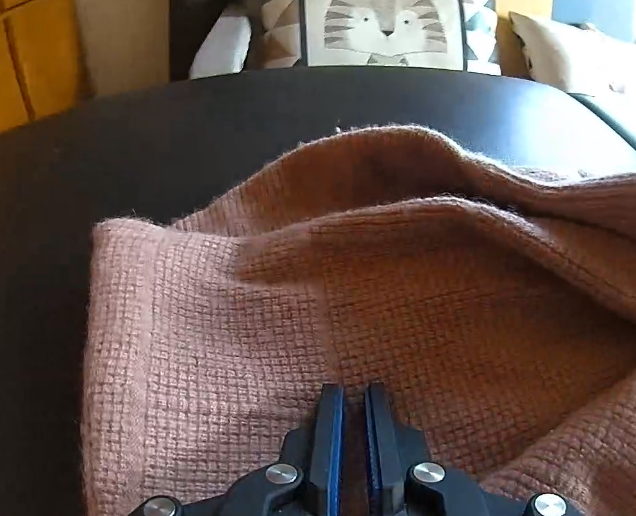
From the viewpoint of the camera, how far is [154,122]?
0.961 feet

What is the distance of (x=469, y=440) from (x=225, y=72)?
0.458 m

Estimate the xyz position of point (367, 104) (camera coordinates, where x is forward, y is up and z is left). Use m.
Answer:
(0.297, 0.123, -0.037)

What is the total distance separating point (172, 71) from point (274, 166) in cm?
84.2

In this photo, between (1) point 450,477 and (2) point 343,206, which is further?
(2) point 343,206

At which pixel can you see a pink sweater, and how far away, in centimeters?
(419, 317), 13.1 centimeters

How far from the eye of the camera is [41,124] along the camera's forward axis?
0.339 meters

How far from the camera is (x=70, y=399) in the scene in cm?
12.7

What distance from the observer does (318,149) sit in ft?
0.573

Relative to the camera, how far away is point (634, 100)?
0.683 m

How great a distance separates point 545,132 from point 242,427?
0.319 metres

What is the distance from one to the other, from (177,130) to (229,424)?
23.8cm

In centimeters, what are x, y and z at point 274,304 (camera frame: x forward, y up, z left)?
(14.0, -1.6, 1.6)

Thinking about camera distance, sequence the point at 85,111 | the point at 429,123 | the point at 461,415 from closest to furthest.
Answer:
1. the point at 461,415
2. the point at 429,123
3. the point at 85,111

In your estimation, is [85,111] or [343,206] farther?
[85,111]

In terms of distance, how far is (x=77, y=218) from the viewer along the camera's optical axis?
209 millimetres

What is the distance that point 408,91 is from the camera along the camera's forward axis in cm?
32.3

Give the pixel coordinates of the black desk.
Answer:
(2, 349)

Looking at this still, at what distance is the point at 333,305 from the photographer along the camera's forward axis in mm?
139
